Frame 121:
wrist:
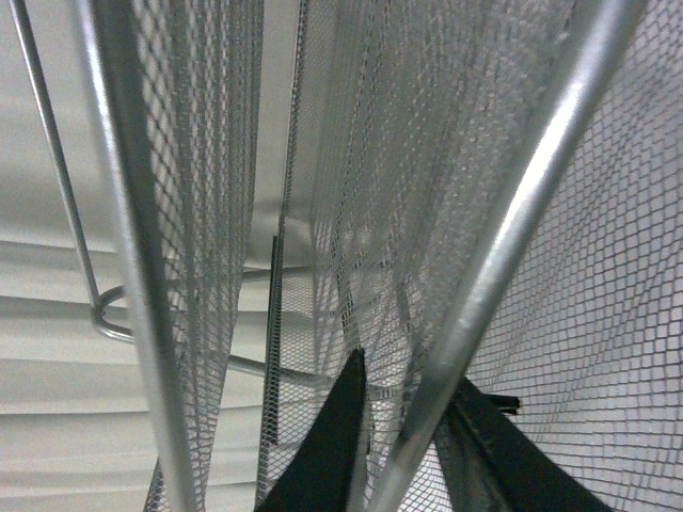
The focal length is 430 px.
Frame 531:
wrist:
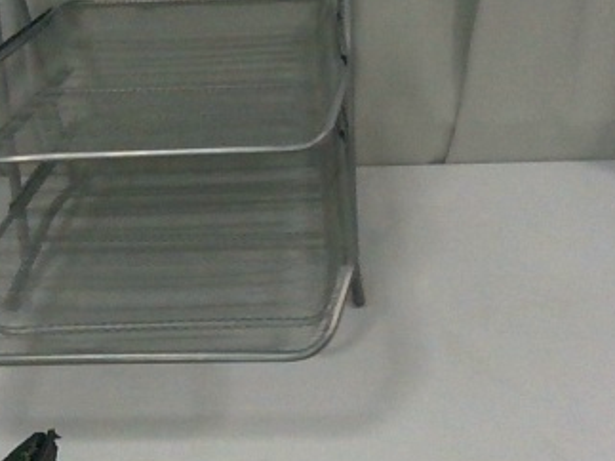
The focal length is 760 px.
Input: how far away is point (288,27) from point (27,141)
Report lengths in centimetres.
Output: 26.5
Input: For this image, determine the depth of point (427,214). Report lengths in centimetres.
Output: 73.1
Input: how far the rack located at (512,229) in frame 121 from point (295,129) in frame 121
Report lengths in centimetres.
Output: 35.2
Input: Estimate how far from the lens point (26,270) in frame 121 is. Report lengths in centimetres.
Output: 38.6
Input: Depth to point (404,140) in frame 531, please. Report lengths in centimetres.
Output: 80.5
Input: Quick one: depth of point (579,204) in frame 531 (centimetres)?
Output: 75.0
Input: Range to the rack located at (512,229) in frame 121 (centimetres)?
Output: 6.8
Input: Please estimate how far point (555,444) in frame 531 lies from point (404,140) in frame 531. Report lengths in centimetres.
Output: 41.2
